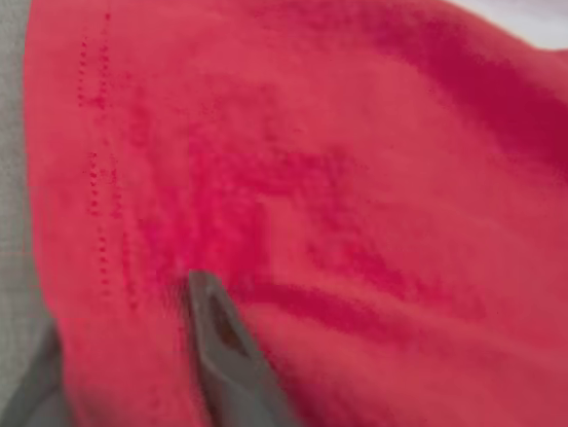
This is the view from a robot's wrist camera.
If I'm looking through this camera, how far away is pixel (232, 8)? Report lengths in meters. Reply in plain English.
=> Seen from the camera, pixel (232, 8) lies at a depth of 0.148 m.
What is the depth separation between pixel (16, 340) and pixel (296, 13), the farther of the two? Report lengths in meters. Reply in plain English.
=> The range offset of pixel (296, 13) beyond pixel (16, 340) is 0.072 m.
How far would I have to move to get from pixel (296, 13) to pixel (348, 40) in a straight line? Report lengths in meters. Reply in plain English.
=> distance from pixel (296, 13) to pixel (348, 40) is roughly 0.017 m
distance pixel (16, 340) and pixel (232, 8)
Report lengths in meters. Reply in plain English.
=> Going straight from pixel (16, 340) to pixel (232, 8) covers 0.110 m.
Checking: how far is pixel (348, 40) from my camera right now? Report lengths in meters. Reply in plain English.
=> Measured from the camera, pixel (348, 40) is 0.152 m away.
